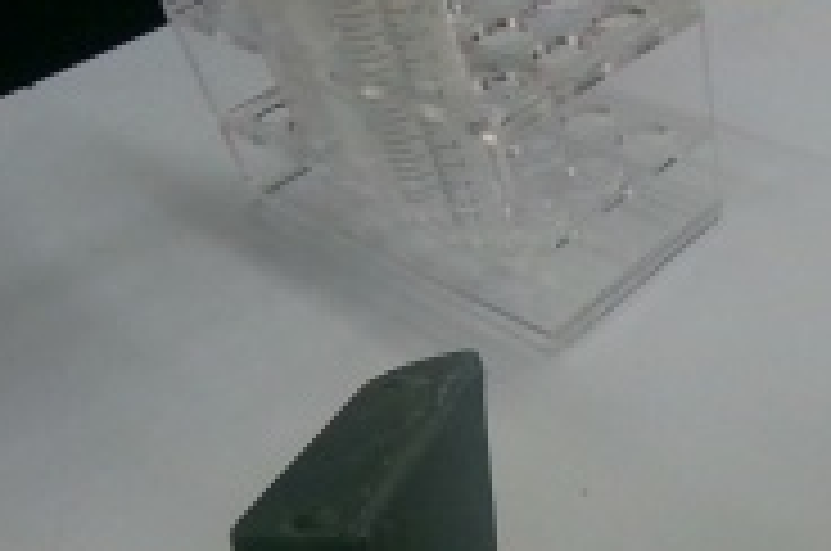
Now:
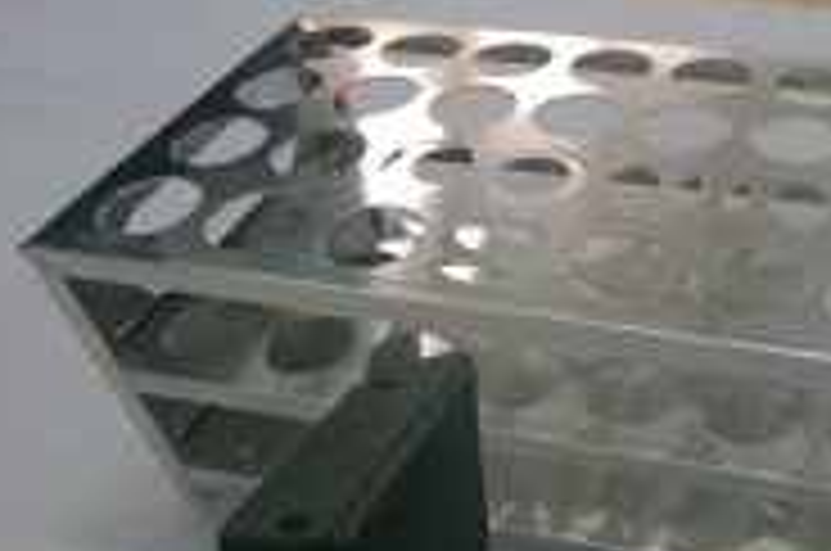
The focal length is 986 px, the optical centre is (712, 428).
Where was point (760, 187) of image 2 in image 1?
out of view
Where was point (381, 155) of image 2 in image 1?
out of view
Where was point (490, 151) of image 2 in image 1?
out of view
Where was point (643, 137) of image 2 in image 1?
out of view
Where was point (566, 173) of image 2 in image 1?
out of view
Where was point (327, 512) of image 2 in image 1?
on the gripper
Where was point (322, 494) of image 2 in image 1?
on the gripper
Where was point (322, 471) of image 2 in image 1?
on the gripper
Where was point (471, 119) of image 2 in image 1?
out of view
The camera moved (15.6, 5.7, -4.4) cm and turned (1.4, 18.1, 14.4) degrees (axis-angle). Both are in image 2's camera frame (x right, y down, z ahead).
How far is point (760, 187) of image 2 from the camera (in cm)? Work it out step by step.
Same point in image 1: out of view, so can't triangulate
Estimated depth: about 18.4 cm
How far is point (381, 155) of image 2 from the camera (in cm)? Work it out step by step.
Same point in image 1: out of view, so can't triangulate
Estimated depth: about 19.5 cm
